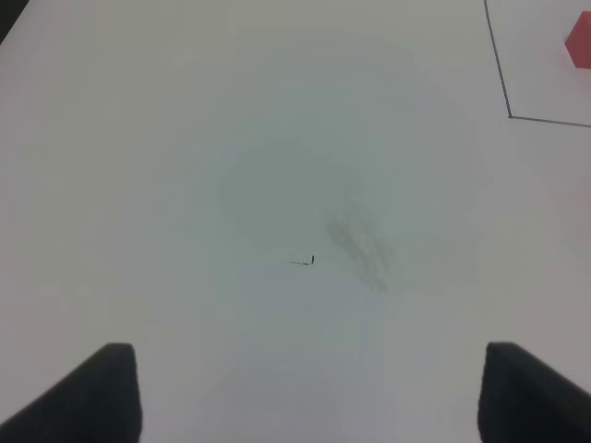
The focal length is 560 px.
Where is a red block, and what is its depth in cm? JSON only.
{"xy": [579, 39], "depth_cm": 60.7}
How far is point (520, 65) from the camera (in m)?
0.60
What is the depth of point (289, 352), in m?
0.37
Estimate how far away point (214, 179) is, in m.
0.46
